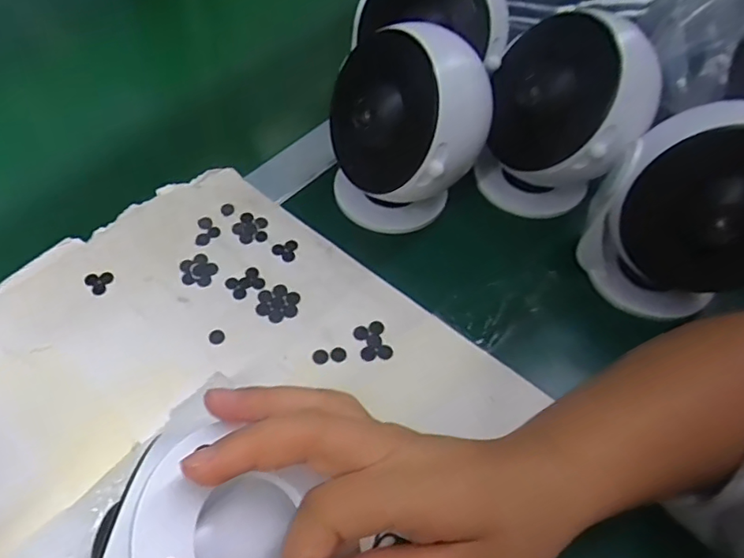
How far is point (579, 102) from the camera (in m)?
0.349
